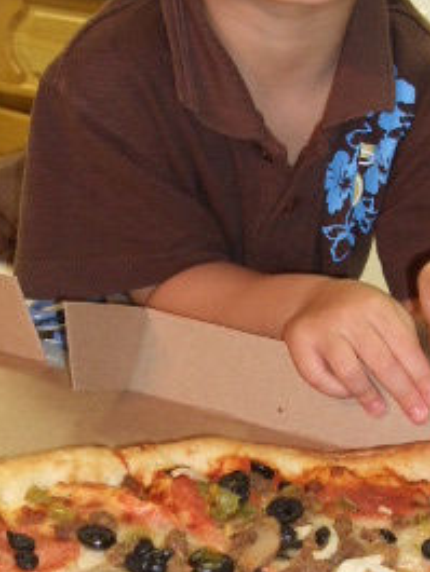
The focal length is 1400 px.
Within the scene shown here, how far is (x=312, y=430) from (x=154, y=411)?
0.16 meters

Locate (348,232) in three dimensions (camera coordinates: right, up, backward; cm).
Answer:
(16, 7, -169)

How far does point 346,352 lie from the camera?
1.32 m

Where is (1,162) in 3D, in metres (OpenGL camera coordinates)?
(-0.29, 0.16, -1.90)

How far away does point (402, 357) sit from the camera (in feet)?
4.32

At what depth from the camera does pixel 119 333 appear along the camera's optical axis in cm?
145

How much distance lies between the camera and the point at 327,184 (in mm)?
1650

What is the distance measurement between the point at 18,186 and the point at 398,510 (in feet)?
2.51

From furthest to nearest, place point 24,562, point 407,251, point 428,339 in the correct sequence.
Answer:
point 407,251 → point 428,339 → point 24,562

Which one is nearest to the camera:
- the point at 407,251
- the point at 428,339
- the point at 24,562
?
the point at 24,562

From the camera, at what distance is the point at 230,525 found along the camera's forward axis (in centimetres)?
127

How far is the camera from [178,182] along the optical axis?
165 cm

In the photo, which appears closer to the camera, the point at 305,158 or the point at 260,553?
the point at 260,553

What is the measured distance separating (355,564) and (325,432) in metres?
0.25

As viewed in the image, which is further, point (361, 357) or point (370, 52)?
point (370, 52)

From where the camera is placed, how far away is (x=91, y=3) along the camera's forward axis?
11.8 ft

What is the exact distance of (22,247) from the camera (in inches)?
62.4

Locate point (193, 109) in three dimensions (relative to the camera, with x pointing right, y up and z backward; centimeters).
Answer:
(-2, 20, -159)

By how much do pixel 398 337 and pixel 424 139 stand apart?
1.43ft

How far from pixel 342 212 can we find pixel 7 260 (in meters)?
0.40

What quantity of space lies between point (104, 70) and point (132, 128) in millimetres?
74

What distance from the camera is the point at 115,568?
1.19 metres
